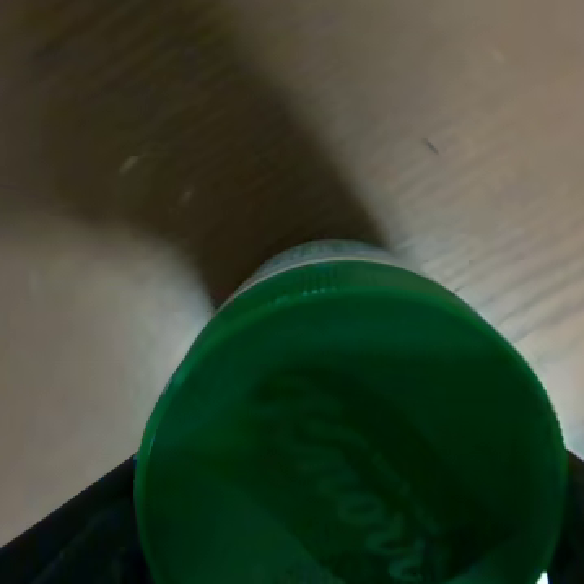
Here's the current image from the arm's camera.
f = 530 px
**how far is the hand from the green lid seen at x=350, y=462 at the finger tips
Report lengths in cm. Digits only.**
2.5

